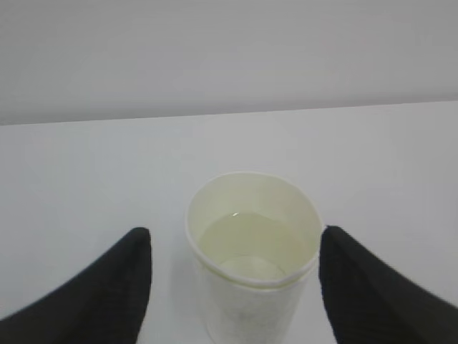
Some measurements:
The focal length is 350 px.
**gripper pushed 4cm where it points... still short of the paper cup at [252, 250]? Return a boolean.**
true

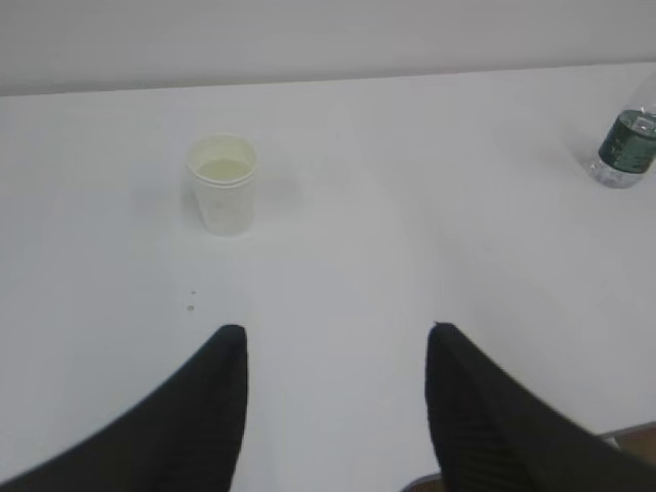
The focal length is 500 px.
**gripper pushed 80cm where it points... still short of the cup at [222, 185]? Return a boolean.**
false

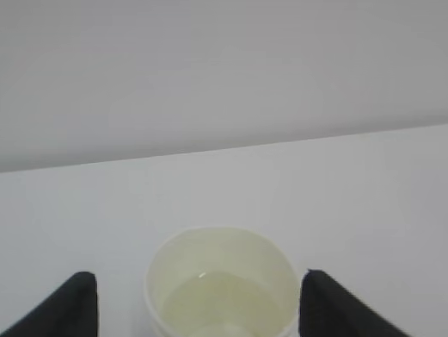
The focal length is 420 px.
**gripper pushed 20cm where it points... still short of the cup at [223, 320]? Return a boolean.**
false

